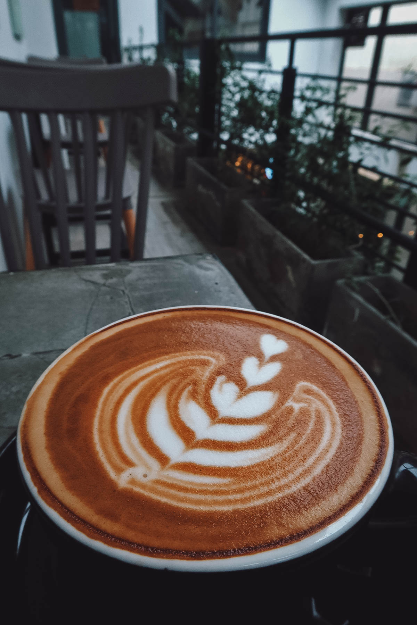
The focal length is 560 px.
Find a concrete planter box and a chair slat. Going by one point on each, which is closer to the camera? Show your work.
Concrete planter box: pixel (289, 267), depth ≈ 182.5 cm
Chair slat: pixel (29, 189), depth ≈ 119.0 cm
Comparison: 119.0 < 182.5
Answer: chair slat
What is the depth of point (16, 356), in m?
0.68
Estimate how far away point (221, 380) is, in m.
0.52
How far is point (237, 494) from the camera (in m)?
0.43
